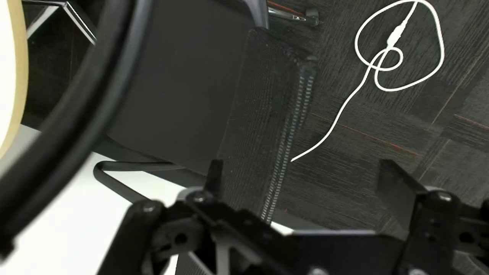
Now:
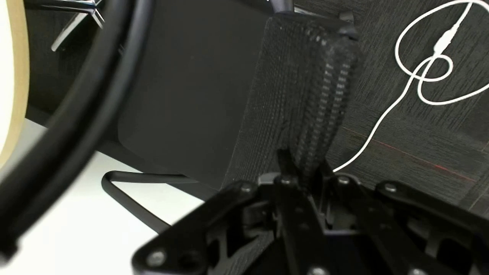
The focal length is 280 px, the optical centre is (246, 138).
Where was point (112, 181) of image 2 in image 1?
[104, 171]
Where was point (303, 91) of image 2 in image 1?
[287, 92]
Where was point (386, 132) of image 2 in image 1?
[349, 116]
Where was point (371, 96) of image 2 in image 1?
[336, 85]
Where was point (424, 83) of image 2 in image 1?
[379, 72]
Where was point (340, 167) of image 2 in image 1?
[309, 150]
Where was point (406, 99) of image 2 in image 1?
[365, 87]
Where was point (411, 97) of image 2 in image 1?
[369, 84]
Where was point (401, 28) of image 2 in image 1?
[359, 23]
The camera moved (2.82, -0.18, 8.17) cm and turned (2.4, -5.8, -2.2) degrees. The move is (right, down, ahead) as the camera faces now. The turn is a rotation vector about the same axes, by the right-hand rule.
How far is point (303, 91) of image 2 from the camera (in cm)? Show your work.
Match in image 1: (287, 92)
Lens distortion: small
Without the rotation = (287, 92) rotated by (-2.4, 5.8, 2.2) degrees = (318, 105)
Shift in x = 318 - 303 = 15 px
Pixels from centre = 318 - 246 = 72 px
Depth = (focal length × move right - pixels from centre × move ahead) / shift = (280 × 2.82 - 72 × 8.17) / 15 = (789.6 - 588.24) / 15 = 201.36 / 15 = 13.4 cm
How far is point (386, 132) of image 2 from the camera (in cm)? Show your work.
Match in image 1: (349, 116)
Lens distortion: small
Without the rotation = (349, 116) rotated by (-2.4, 5.8, 2.2) degrees = (383, 132)
Shift in x = 383 - 386 = -3 px, too small to triangulate
Depth by eye ≈ 106.0 cm
